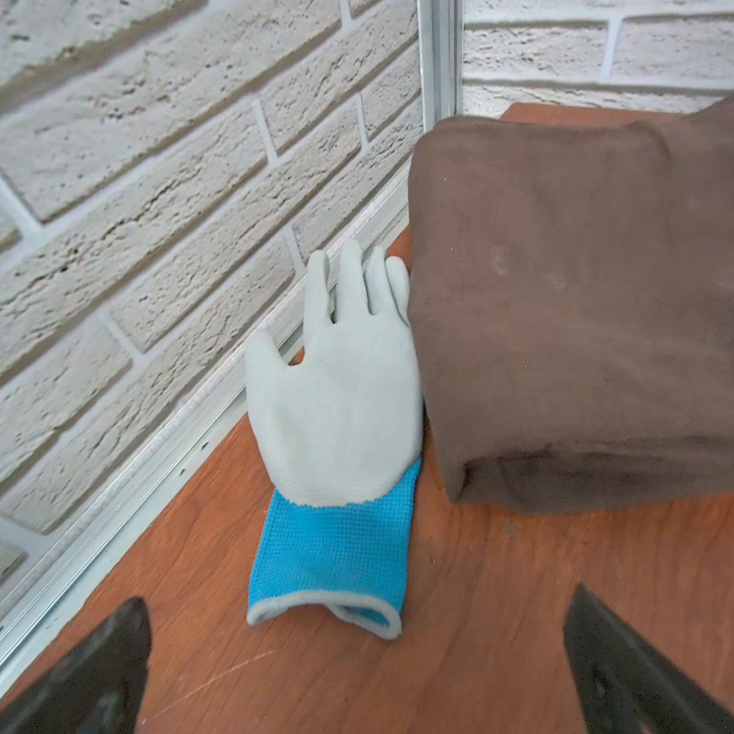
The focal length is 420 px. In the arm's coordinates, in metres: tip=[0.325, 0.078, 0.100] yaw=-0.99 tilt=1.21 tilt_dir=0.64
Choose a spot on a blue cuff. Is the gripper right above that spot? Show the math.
Blue cuff: at (332, 554)
Spot straight below the gripper: (396, 673)
Offset right in the picture ≈ -0.025 m
Offset up in the picture ≈ 0.040 m
Picture right, in the arm's axes = (cos(yaw), sin(yaw)) = (cos(-0.99), sin(-0.99)) = (0.549, -0.836)
Picture up, in the arm's axes = (-sin(yaw), cos(yaw)) = (0.836, 0.549)
Move = offset right × picture right + offset up × picture up = -0.025 × (0.549, -0.836) + 0.040 × (0.836, 0.549) = (0.020, 0.043) m
New position = tip + move = (0.325, 0.078) + (0.020, 0.043) = (0.345, 0.121) m
Length of the move = √(0.020² + 0.043²) = 0.047 m
Lined up (within 0.02 m)? 0.047 ≥ 0.02, so no
